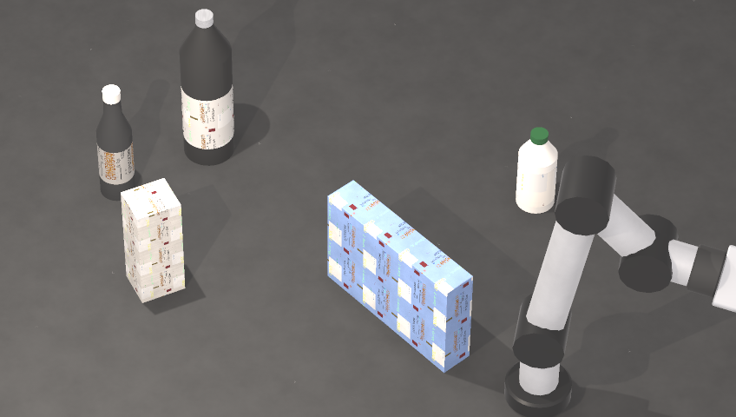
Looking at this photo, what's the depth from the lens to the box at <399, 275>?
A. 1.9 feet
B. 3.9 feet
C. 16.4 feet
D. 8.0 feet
C
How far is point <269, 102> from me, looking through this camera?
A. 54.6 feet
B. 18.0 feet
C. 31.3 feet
B
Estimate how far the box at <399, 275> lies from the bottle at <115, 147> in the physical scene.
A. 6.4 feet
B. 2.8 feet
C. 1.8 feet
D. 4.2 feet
C
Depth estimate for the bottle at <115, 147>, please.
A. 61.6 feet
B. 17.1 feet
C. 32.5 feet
B
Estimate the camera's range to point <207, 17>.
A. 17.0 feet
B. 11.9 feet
A
